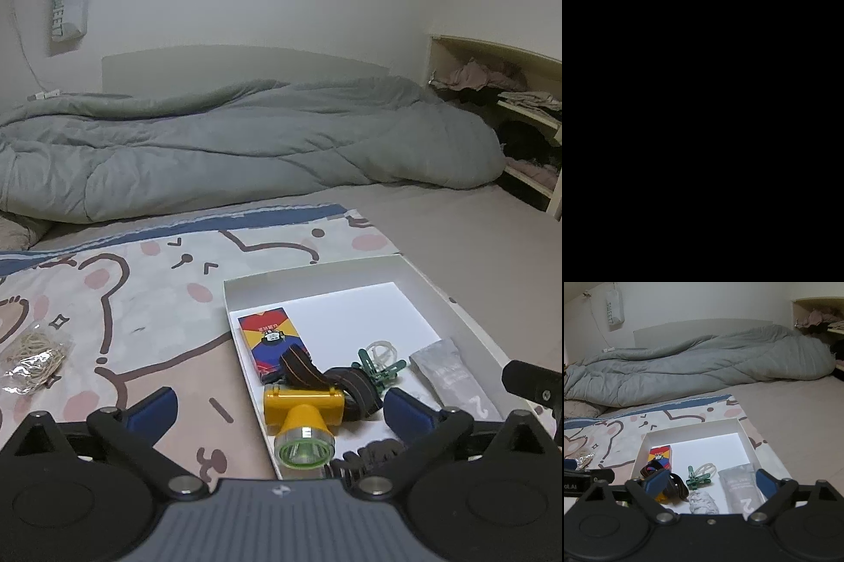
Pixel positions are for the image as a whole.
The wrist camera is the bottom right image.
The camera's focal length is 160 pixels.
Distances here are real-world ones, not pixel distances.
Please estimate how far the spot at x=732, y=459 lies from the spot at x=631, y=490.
About 32.6 cm
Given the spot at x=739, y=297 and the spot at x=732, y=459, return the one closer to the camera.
The spot at x=732, y=459
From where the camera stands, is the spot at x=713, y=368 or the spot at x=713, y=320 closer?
The spot at x=713, y=368
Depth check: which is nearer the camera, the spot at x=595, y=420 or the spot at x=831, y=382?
The spot at x=595, y=420
